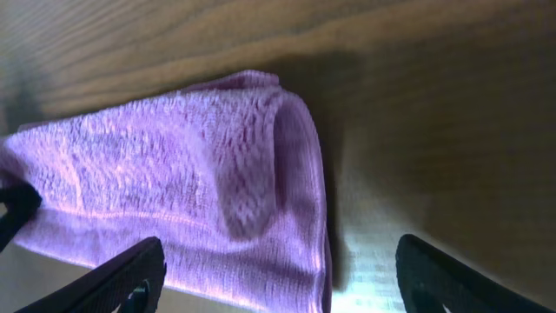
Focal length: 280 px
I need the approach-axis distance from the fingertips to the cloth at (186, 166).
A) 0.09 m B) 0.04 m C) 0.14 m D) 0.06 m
D
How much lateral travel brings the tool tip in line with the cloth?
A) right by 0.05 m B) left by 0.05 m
B
